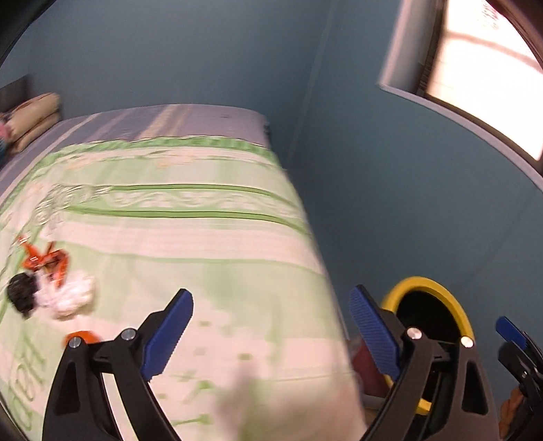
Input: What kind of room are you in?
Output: A bedroom
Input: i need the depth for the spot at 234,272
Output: 11.6 in
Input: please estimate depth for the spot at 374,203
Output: 28.0 in
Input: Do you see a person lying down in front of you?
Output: No
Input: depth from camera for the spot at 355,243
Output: 31.9 in
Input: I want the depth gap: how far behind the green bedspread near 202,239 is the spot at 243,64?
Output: 32.0 in
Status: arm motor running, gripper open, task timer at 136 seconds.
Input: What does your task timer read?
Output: My task timer reads 136 seconds.
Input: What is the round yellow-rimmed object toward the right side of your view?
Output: A bin or bucket
